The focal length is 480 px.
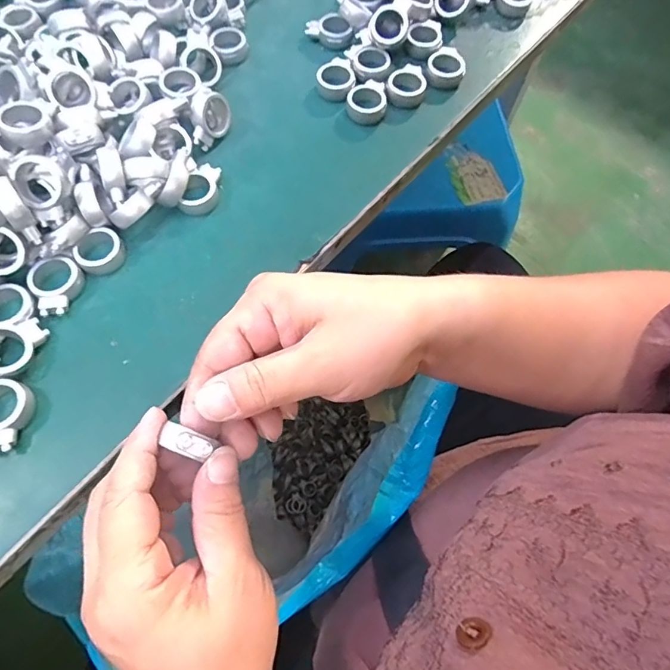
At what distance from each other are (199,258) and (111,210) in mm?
52

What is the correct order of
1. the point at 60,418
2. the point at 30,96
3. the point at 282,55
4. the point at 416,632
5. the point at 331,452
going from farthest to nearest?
the point at 331,452, the point at 282,55, the point at 30,96, the point at 60,418, the point at 416,632

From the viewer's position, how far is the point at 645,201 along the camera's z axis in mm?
1204

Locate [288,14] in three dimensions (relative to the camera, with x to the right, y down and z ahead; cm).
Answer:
(-3.5, -23.7, 35.1)

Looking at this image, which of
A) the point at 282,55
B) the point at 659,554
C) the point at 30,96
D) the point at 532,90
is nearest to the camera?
the point at 659,554

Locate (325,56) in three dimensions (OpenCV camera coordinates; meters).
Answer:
(-0.006, -0.196, 0.335)

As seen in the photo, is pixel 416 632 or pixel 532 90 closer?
pixel 416 632

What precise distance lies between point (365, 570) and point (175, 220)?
0.811 ft

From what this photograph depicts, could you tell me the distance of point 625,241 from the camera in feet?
3.73

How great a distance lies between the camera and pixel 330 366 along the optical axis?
0.18 metres

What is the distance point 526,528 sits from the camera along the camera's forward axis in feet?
0.66

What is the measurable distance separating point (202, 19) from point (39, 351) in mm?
254

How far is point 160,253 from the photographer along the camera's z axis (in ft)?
0.89

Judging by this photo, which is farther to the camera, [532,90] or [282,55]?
[532,90]

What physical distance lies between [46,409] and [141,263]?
3.54 inches

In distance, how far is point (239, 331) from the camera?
195mm

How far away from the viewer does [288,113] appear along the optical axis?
0.31m

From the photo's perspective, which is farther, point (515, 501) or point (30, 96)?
point (30, 96)

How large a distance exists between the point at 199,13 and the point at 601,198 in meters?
1.22

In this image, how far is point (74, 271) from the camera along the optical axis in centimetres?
25.6

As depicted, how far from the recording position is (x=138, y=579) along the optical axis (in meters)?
0.17

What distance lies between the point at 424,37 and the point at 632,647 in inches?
14.21

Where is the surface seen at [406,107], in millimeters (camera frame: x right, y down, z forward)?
(48, -153, 320)
